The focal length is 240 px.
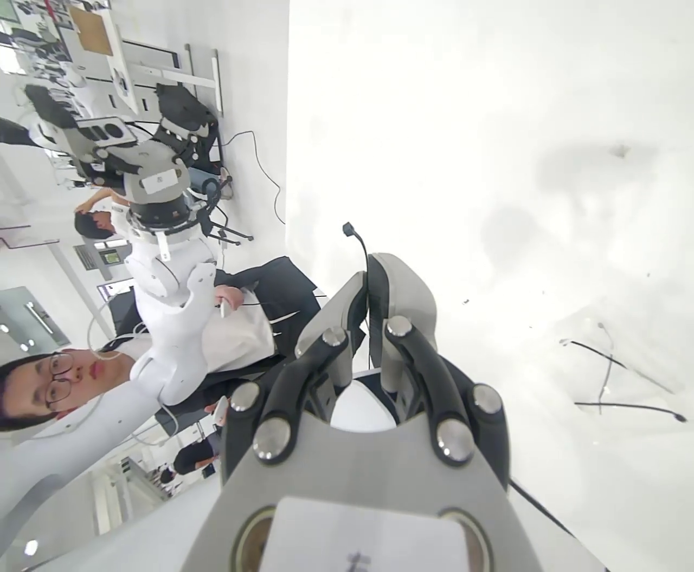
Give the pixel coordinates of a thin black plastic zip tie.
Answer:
(349, 232)

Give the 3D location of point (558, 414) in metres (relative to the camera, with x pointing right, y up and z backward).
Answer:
(0.224, -0.173, -0.285)

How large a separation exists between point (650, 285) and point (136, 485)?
20.740 ft

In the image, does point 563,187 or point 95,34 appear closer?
point 563,187

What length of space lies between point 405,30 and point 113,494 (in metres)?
6.330

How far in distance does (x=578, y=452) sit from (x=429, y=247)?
297mm

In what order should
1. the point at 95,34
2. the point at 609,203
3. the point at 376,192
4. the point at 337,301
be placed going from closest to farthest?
1. the point at 337,301
2. the point at 609,203
3. the point at 376,192
4. the point at 95,34

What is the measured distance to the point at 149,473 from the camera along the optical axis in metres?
3.927

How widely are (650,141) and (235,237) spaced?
3278 mm

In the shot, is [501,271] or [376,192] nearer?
[501,271]

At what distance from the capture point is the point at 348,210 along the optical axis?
0.436m

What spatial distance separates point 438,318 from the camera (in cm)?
36.8

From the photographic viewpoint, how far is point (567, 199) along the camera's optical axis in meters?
0.227

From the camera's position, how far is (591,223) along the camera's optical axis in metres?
0.220

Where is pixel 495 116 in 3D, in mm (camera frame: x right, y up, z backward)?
(131, 156, -248)

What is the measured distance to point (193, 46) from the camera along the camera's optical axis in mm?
2222

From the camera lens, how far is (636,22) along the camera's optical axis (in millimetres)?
172

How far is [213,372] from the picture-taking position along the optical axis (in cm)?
91.8
